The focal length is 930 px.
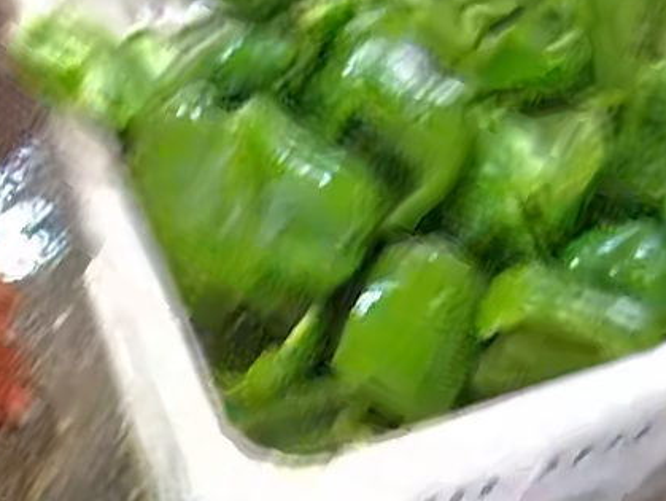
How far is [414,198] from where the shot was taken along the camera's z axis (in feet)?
1.319

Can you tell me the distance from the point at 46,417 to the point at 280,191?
58.8 centimetres

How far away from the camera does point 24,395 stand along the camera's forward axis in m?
0.881

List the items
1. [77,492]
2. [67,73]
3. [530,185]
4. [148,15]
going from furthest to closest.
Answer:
[77,492]
[148,15]
[530,185]
[67,73]

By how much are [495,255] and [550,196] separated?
0.059 m

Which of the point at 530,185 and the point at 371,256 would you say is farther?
the point at 530,185

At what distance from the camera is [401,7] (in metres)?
0.489

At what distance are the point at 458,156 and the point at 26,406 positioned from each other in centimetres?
62.6

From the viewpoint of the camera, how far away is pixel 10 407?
87.3 centimetres

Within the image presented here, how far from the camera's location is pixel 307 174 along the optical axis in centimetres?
39.5

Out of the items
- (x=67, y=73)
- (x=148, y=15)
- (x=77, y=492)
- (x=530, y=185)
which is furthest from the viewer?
(x=77, y=492)

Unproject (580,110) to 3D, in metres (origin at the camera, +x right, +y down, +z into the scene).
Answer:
(0.126, -0.071, 0.494)

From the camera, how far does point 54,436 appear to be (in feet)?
2.911

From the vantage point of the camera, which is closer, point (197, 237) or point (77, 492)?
point (197, 237)

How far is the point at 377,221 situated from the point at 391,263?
2.0cm

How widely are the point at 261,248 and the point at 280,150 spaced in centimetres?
4.3

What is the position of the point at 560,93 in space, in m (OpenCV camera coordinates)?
(0.117, -0.082, 0.501)

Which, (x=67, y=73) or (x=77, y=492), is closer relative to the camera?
(x=67, y=73)

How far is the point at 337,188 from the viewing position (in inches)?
15.70

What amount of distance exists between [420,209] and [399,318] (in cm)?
5.0

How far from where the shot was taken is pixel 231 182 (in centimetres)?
38.9

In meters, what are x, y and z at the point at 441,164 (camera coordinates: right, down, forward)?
(0.045, -0.036, 0.399)

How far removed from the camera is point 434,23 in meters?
0.490
